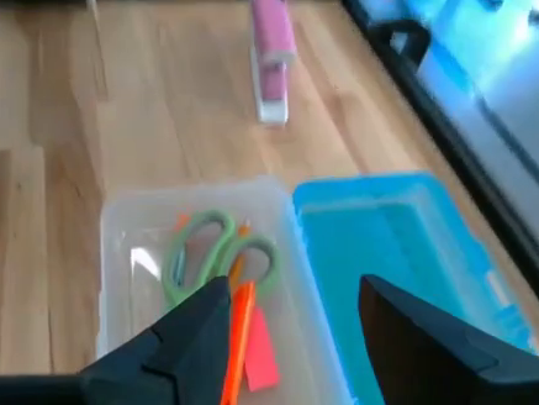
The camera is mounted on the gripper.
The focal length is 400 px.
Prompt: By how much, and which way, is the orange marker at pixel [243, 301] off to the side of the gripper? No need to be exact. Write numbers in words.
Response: Two centimetres left.

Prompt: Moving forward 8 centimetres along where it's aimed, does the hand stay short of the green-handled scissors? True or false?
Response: True.

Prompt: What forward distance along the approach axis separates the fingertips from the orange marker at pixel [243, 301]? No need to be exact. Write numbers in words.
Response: Thirteen centimetres.

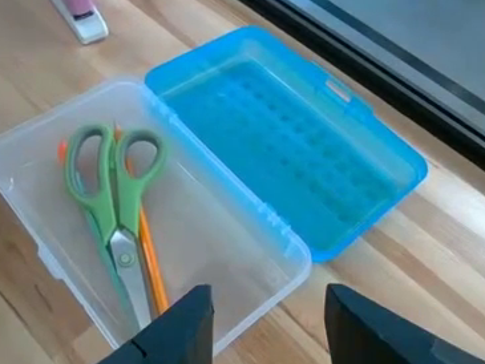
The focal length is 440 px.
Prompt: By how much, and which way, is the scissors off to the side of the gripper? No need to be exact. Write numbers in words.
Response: Ten centimetres left.

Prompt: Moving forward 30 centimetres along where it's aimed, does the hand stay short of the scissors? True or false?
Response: False.

